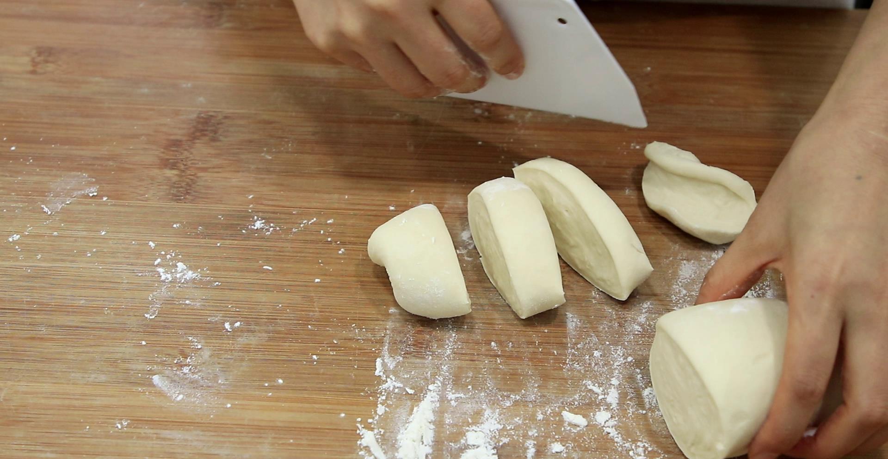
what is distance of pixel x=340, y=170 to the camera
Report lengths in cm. 44.8 cm
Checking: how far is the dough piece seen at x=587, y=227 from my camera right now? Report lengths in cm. 39.7 cm
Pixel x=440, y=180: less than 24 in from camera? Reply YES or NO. YES
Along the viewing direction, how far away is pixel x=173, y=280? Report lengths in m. 0.406 m
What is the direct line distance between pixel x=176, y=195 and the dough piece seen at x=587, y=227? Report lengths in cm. 19.2 cm
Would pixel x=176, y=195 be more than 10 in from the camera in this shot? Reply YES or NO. YES
